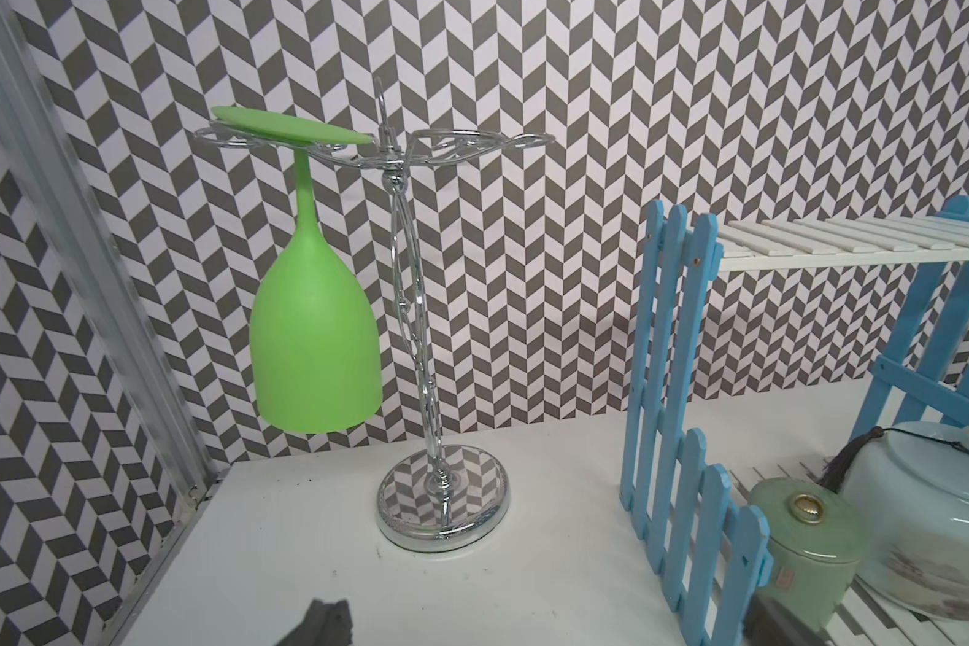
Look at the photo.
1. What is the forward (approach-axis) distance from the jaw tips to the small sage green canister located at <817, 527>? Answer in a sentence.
In the gripper's forward direction, the gap from the tips to the small sage green canister located at <817, 527> measures 165mm.
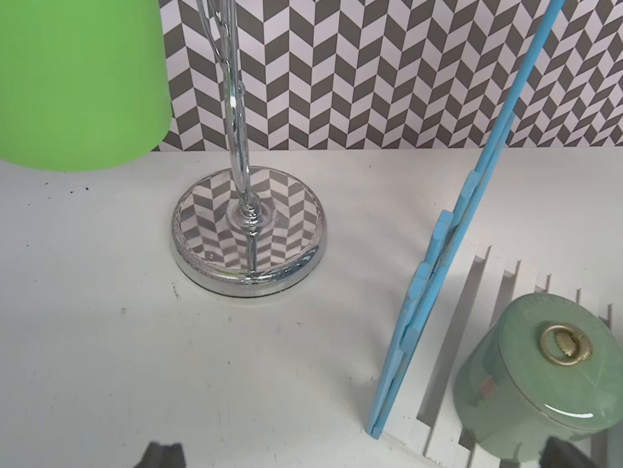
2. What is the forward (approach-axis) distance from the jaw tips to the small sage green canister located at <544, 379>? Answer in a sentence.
In the gripper's forward direction, the gap from the tips to the small sage green canister located at <544, 379> measures 99mm.
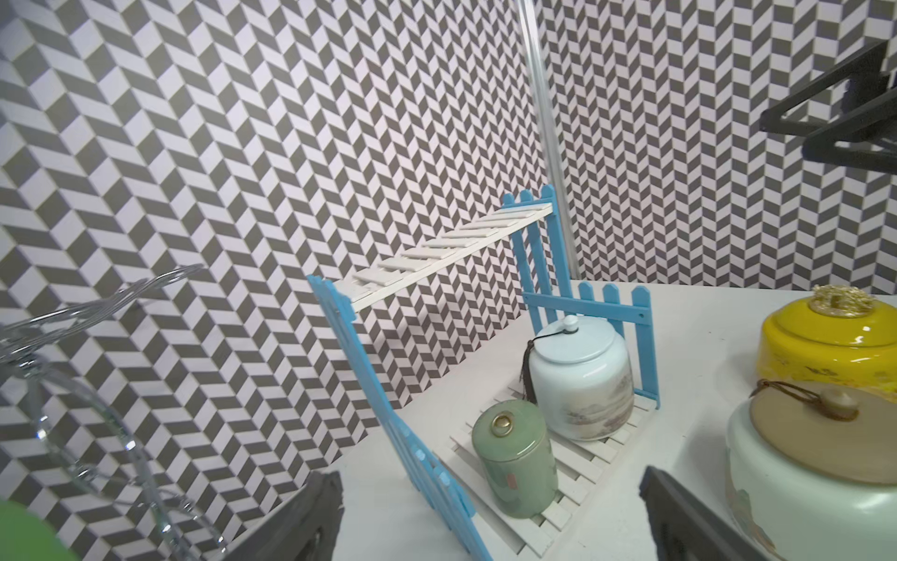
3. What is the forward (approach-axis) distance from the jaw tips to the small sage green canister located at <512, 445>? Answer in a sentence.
In the gripper's forward direction, the gap from the tips to the small sage green canister located at <512, 445> measures 162mm.
